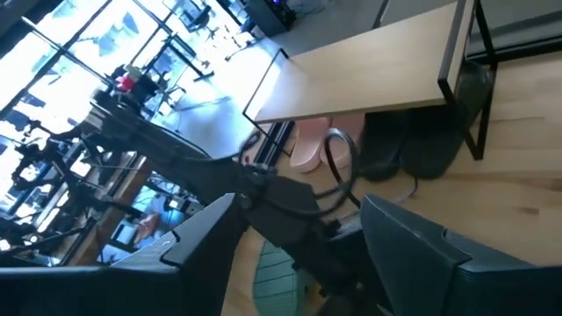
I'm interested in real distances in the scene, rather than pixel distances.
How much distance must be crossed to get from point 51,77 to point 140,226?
3.236 meters

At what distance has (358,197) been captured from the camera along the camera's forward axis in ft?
1.754

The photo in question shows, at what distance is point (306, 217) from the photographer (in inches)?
10.39

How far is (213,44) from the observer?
3.989m

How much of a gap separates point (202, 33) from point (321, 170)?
3.942 meters

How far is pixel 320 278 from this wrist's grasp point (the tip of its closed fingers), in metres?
0.231

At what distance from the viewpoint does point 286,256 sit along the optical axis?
1.589 feet

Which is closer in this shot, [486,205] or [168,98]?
[486,205]

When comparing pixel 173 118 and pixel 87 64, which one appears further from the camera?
pixel 173 118

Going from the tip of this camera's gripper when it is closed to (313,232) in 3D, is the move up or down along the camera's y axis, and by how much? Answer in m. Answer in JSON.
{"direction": "down", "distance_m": 0.062}

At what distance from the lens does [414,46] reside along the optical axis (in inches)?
17.31

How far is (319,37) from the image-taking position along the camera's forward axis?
9.171ft

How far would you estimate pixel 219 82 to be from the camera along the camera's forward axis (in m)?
3.901

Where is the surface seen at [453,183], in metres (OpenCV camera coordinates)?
(0.269, 0.042, 0.437)

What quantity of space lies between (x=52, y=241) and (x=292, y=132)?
161.8 centimetres

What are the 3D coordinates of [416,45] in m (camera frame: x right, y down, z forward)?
(0.213, -0.172, 0.438)

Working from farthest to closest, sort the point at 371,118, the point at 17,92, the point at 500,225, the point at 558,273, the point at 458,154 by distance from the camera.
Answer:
the point at 17,92, the point at 371,118, the point at 458,154, the point at 500,225, the point at 558,273

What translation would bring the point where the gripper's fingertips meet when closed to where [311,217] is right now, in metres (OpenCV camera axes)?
(0.020, 0.037, 0.155)

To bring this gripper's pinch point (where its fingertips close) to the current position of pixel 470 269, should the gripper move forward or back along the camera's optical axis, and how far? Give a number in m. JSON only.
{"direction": "back", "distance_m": 0.052}

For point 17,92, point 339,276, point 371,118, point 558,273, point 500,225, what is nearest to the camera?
point 558,273

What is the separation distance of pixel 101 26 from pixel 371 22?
339.4 cm

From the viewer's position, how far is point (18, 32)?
337.8cm

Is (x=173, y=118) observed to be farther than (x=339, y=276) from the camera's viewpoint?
Yes

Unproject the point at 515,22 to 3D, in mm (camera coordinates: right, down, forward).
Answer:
(1321, -751, 1580)

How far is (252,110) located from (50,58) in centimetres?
415.3

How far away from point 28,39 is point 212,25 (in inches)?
86.87

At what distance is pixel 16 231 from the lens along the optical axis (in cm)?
163.0
